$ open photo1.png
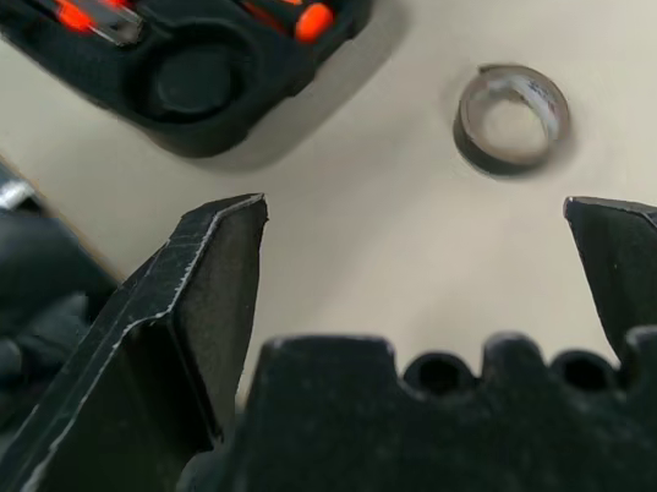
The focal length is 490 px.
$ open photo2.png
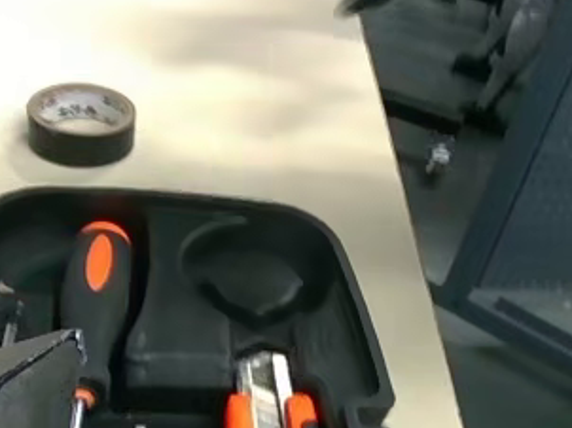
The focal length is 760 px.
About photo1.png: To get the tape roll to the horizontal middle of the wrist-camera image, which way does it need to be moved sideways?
left
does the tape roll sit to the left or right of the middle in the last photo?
left
